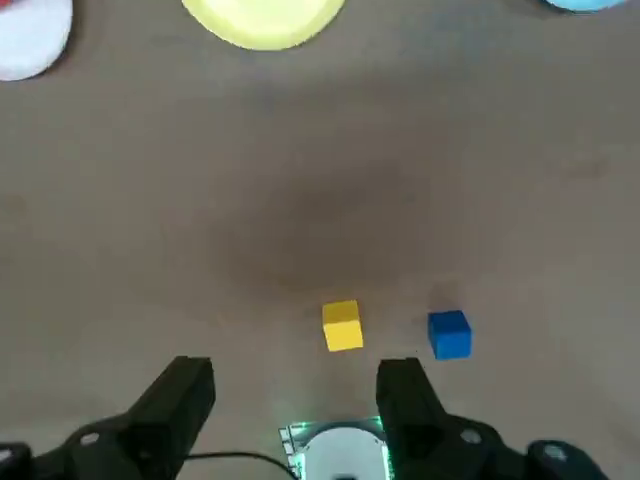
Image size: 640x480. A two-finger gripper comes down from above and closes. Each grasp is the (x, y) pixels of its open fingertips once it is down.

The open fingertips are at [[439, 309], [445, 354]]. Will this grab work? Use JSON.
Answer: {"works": true}

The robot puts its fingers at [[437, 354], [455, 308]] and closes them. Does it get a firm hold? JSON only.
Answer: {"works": true}

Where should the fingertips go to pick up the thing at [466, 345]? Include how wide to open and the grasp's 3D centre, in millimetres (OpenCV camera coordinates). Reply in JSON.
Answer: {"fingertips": [[420, 335], [475, 329]], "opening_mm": 81, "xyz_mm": [182, 129, 563]}

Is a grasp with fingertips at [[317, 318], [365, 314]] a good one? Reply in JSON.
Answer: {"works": true}

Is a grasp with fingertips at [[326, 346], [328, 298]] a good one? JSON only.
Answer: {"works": true}

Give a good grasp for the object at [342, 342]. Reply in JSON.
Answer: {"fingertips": [[318, 326], [366, 318]]}

